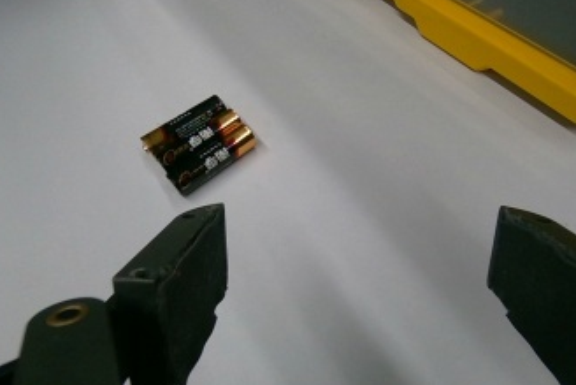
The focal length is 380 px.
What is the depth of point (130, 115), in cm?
23.3
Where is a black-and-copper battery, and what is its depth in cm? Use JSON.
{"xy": [199, 143], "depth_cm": 20.3}
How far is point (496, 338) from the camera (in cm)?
15.3
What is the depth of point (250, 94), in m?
0.236
